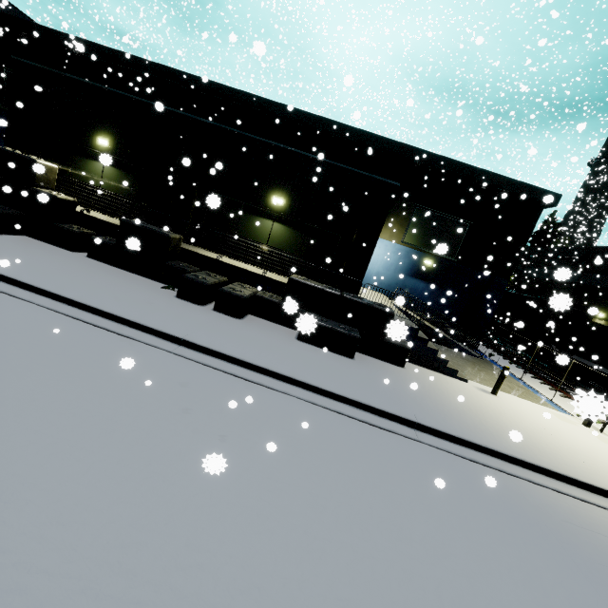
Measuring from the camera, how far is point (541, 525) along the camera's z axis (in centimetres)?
549

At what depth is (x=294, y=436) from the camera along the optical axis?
18.5 feet

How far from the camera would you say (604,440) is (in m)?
10.6

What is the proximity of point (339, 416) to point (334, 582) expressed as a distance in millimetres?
3542

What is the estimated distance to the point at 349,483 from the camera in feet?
16.2

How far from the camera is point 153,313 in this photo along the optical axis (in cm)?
834

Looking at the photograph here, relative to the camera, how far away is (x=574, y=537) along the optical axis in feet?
18.0

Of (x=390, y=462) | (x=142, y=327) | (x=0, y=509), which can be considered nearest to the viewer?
(x=0, y=509)

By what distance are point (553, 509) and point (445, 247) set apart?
5866mm

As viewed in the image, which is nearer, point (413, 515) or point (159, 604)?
point (159, 604)

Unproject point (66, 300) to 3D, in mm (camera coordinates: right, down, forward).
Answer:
(-5878, -82, 7539)

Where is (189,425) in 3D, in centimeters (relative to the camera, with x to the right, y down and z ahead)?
(-189, 200, 501)

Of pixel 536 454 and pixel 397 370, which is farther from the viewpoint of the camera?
pixel 397 370

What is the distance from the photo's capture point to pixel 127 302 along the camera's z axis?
333 inches

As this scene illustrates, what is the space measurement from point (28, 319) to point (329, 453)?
22.4ft

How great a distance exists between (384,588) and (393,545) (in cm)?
65

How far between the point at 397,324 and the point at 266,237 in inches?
474

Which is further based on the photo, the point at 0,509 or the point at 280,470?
the point at 280,470

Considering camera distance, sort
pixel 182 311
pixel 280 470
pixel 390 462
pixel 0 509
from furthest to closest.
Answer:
pixel 182 311, pixel 390 462, pixel 280 470, pixel 0 509

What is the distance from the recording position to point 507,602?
151 inches

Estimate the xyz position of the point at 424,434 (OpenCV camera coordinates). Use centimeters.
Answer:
(283, 308, 716)

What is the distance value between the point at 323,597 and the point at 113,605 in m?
2.00

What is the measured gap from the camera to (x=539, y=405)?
12.2 metres
